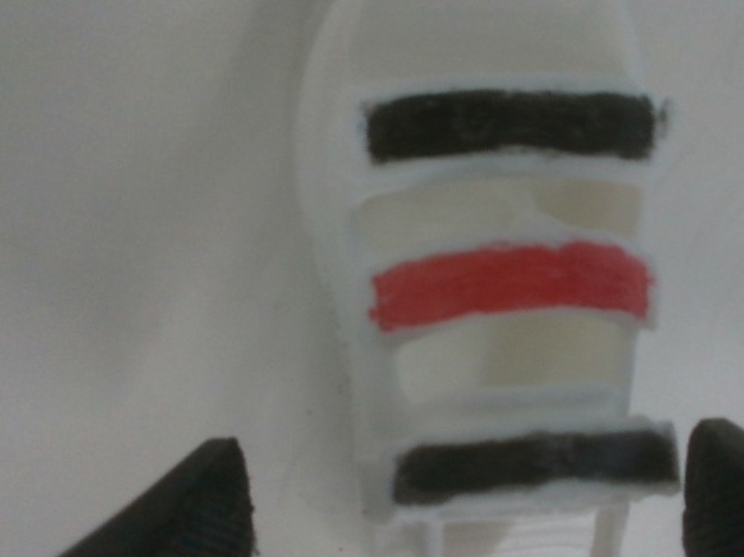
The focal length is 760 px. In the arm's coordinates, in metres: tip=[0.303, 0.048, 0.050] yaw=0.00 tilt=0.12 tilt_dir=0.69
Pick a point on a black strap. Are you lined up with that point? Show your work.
Black strap: pixel (509, 125)
Going straight down, the gripper lands at: (481, 484)
Offset right in the image ~ 0.006 m
Offset up in the image ~ 0.054 m
Image right, in the arm's axes = (cos(yaw), sin(yaw)) = (cos(0.00), sin(0.00)) = (1.000, 0.000)
Image up, in the arm's axes = (-sin(yaw), cos(yaw)) = (0.000, 1.000)
Move = offset right * image right + offset up * image up = 0.006 * (1.000, 0.000) + 0.054 * (0.000, 1.000) = (0.006, 0.054) m
New position = tip + move = (0.303, 0.048) + (0.006, 0.054) = (0.309, 0.102) m
Distance to move = sqrt(0.006**2 + 0.054**2) = 0.054 m
Lined up (within 0.02 m)? 0.054 >= 0.02, so no
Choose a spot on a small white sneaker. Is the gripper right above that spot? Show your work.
Small white sneaker: pixel (492, 248)
Going straight down, the gripper lands at: (481, 484)
Offset right in the image ~ 0.002 m
Offset up in the image ~ 0.039 m
Image right, in the arm's axes = (cos(yaw), sin(yaw)) = (cos(0.00), sin(0.00)) = (1.000, 0.000)
Image up, in the arm's axes = (-sin(yaw), cos(yaw)) = (0.000, 1.000)
Move = offset right * image right + offset up * image up = 0.002 * (1.000, 0.000) + 0.039 * (0.000, 1.000) = (0.002, 0.039) m
New position = tip + move = (0.303, 0.048) + (0.002, 0.039) = (0.305, 0.087) m
Distance to move = sqrt(0.002**2 + 0.039**2) = 0.039 m
Lined up (within 0.02 m)? 0.039 >= 0.02, so no
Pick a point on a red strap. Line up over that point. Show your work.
Red strap: pixel (509, 285)
Going straight down, the gripper lands at: (481, 484)
Offset right in the image ~ 0.004 m
Offset up in the image ~ 0.034 m
Image right, in the arm's axes = (cos(yaw), sin(yaw)) = (cos(0.00), sin(0.00)) = (1.000, 0.000)
Image up, in the arm's axes = (-sin(yaw), cos(yaw)) = (0.000, 1.000)
Move = offset right * image right + offset up * image up = 0.004 * (1.000, 0.000) + 0.034 * (0.000, 1.000) = (0.004, 0.034) m
New position = tip + move = (0.303, 0.048) + (0.004, 0.034) = (0.307, 0.082) m
Distance to move = sqrt(0.004**2 + 0.034**2) = 0.034 m
Lined up before the move (within 0.02 m)? 0.034 >= 0.02, so no
